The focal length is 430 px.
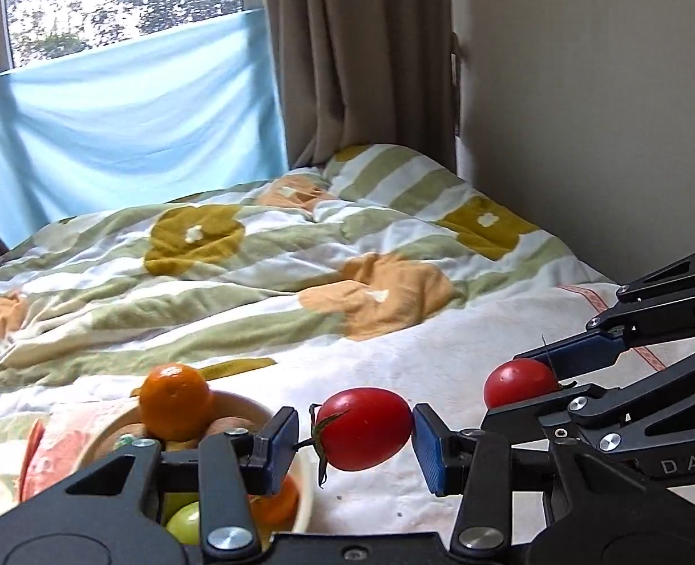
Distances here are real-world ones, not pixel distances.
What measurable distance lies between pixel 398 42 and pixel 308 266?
88.7 centimetres

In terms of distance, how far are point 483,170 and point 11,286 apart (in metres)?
1.510

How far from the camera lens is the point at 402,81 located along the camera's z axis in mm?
1315

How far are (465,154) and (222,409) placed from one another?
1.373m

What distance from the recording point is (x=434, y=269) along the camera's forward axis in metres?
0.816

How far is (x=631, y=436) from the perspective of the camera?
9.4cm

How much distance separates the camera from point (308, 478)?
0.868 ft

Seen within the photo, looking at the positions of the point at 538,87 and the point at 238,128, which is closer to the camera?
the point at 538,87

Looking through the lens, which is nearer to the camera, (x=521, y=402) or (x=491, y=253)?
(x=521, y=402)

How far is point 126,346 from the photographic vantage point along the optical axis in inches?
28.42

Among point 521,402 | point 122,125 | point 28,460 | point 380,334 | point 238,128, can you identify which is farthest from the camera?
point 238,128

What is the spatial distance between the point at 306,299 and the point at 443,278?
26.1 cm

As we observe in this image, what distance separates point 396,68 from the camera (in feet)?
4.207

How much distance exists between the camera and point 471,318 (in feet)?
1.466

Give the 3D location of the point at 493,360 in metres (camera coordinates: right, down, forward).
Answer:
(0.141, 0.074, 0.391)

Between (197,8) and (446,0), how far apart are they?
831 mm

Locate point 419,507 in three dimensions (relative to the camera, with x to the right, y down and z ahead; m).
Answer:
(0.051, 0.160, 0.271)

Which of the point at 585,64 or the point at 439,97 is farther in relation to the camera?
the point at 439,97

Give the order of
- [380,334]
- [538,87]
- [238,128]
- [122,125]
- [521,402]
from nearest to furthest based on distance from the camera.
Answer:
[521,402] → [380,334] → [538,87] → [122,125] → [238,128]

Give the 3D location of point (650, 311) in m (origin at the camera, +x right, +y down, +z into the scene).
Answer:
(0.127, 0.009, 0.145)

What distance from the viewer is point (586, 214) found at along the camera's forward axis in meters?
0.998

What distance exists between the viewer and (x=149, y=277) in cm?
87.9

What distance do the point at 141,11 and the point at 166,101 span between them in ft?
1.169
